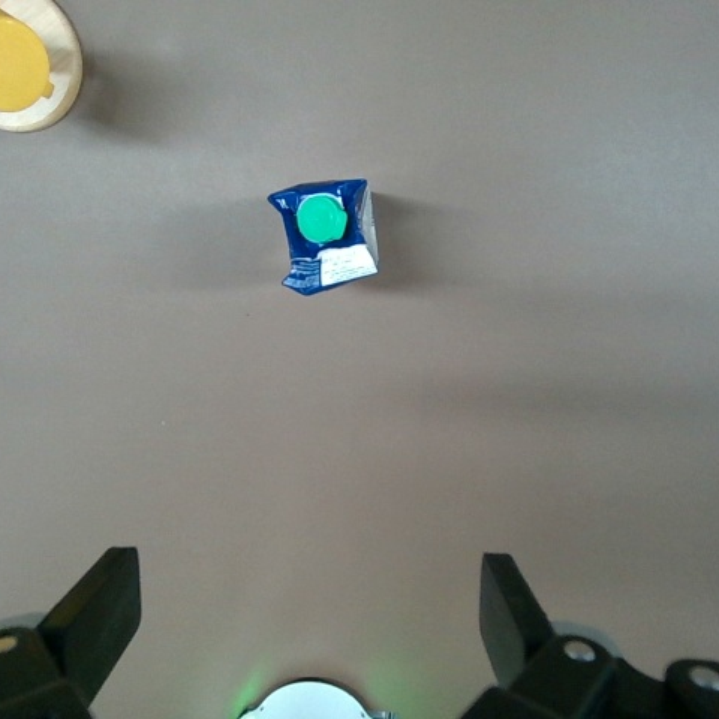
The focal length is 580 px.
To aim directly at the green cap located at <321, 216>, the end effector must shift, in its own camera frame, up.
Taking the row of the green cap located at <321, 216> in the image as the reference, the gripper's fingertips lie below it.
